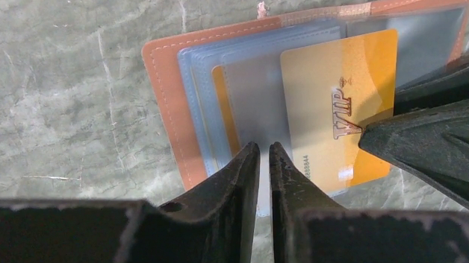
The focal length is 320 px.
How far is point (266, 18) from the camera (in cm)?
14.1
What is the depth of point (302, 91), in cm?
14.7
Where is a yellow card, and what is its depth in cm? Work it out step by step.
Location: (338, 73)
Edges: (288, 119), (392, 106)
Size in pixels = sqrt((392 - 288)^2 + (119 - 106)^2) = 105 px
Actual size ≈ 5.2 cm
Distance from the camera = focal length * actual size / size in pixels = 320 * 5.2 / 105 = 15.8 cm
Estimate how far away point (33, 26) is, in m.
0.116
